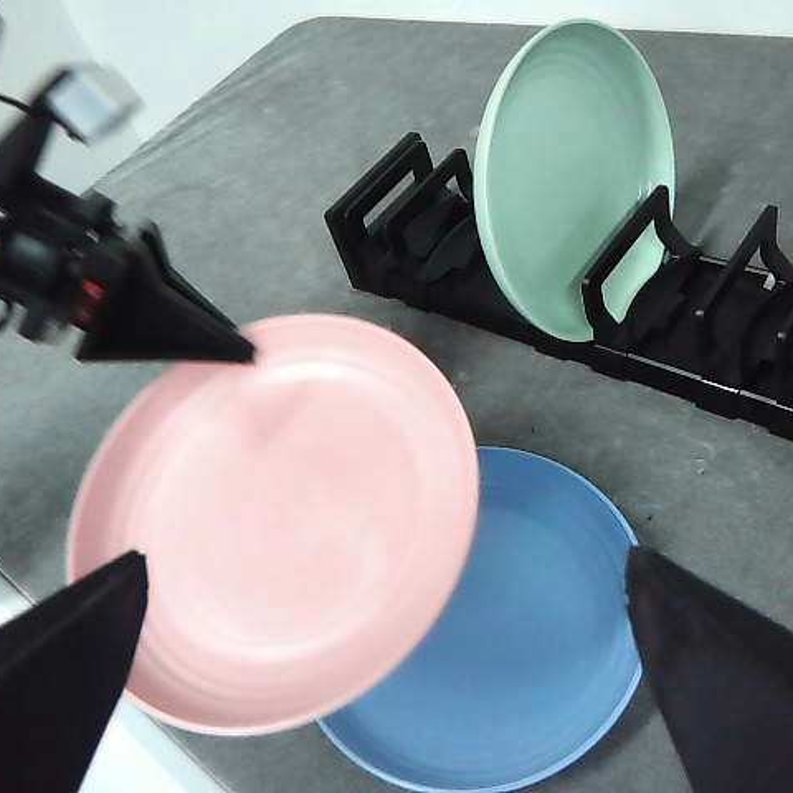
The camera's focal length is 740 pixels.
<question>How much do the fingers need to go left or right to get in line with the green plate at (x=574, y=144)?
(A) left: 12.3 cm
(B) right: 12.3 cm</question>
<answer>(B)</answer>
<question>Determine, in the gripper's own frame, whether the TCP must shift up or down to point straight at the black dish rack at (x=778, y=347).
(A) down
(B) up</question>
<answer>(A)</answer>
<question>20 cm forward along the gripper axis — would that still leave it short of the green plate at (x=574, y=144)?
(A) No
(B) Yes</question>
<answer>(B)</answer>
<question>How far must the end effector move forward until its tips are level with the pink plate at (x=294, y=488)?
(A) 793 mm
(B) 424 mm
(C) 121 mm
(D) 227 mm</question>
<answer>(D)</answer>
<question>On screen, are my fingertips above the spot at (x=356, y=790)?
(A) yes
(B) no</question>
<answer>(A)</answer>
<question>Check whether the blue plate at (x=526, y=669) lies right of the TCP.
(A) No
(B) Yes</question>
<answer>(B)</answer>
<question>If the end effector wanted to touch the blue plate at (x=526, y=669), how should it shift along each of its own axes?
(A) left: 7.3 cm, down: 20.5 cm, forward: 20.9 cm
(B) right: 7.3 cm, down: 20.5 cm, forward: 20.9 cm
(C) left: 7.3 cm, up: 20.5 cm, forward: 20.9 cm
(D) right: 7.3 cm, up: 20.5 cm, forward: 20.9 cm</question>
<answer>(B)</answer>
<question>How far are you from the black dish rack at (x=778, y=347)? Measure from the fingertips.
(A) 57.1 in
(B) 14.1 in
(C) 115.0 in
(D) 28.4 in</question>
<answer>(B)</answer>
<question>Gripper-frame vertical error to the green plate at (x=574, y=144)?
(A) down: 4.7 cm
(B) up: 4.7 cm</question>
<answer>(B)</answer>
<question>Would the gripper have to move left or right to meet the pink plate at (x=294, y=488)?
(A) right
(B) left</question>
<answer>(B)</answer>
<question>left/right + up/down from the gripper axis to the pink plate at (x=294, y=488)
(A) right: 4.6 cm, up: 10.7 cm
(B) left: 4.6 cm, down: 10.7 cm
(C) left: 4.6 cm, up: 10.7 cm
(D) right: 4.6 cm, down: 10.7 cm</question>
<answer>(B)</answer>
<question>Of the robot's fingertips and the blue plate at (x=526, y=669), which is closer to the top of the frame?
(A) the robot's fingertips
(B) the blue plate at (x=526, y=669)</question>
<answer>(A)</answer>
